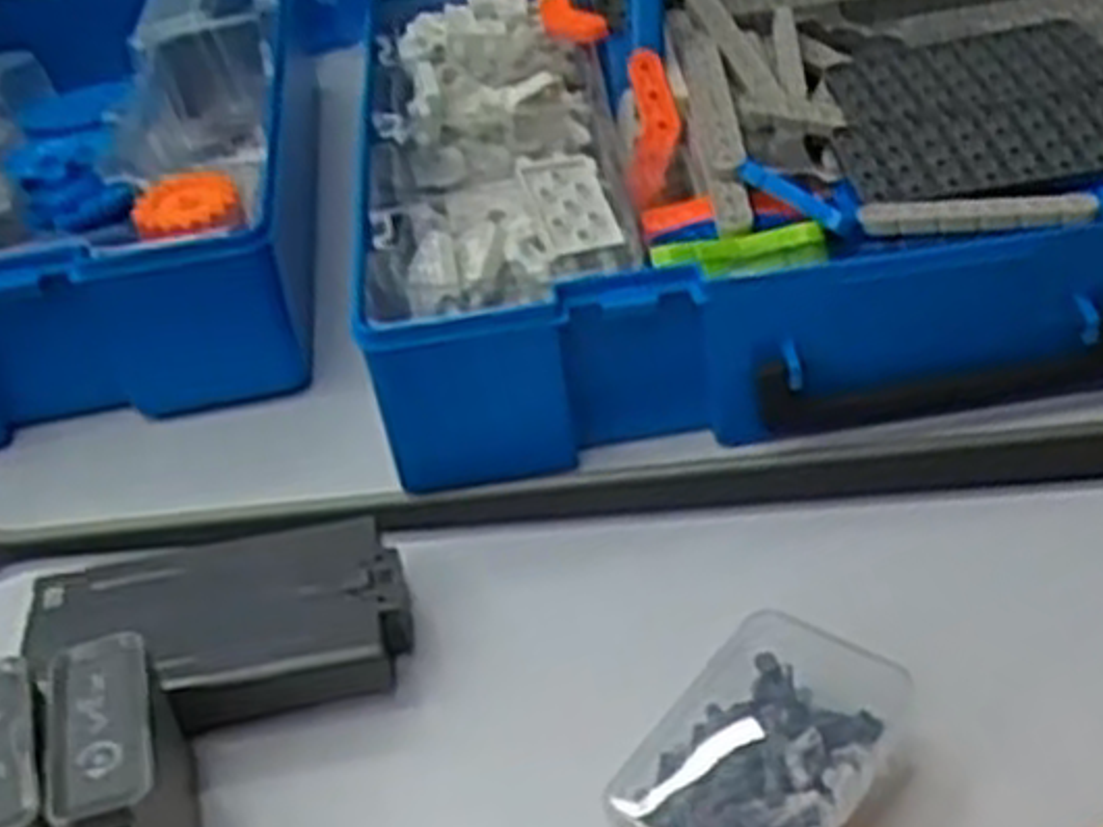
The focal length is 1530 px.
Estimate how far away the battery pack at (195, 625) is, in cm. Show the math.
Edge pixels: (31, 670), (410, 593)
Physical size ≈ 11.0 cm
Apparent size = sqrt((410 - 31)^2 + (670 - 593)^2) = 387 px
Distance = focal length * physical size / apparent size = 1530 * 11.0 / 387 = 43.5 cm
